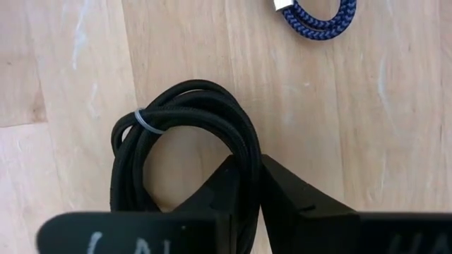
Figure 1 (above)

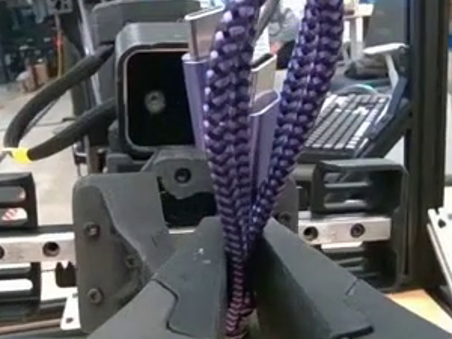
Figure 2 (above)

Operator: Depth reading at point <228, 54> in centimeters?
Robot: 8.1 cm
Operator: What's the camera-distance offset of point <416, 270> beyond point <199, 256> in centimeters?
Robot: 53.4 cm
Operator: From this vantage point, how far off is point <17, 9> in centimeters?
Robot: 570.3 cm
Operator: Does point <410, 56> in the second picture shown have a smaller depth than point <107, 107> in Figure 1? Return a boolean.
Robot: false
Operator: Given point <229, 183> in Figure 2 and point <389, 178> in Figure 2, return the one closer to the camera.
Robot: point <229, 183> in Figure 2
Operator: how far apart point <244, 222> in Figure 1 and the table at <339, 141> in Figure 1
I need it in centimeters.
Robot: 5.6 cm
